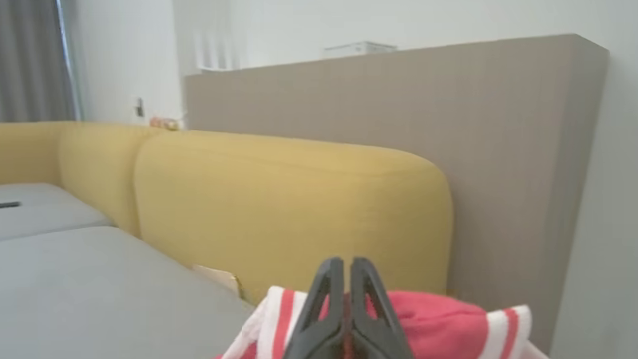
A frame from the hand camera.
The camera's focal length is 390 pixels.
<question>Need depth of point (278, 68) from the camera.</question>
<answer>Around 129.1 cm.</answer>
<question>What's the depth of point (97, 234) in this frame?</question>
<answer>Around 129.1 cm.</answer>
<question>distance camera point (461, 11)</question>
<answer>Around 109.9 cm.</answer>
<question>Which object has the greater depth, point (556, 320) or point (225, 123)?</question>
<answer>Point (225, 123).</answer>
